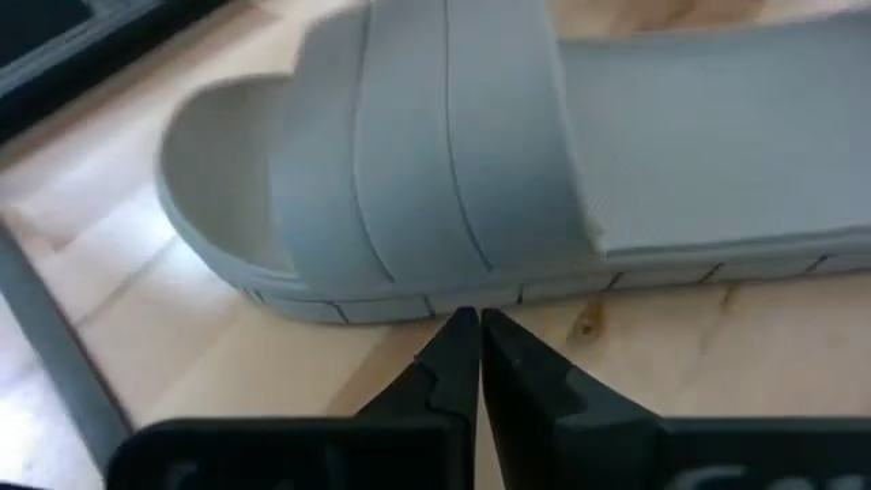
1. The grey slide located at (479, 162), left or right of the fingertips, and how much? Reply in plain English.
The left-right offset of the grey slide located at (479, 162) with respect to the end effector is 0.1 cm to the left.
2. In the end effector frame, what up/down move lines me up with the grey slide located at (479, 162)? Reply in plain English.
The gripper's vertical error to the grey slide located at (479, 162), expressed in its own frame, is 4.0 cm up.
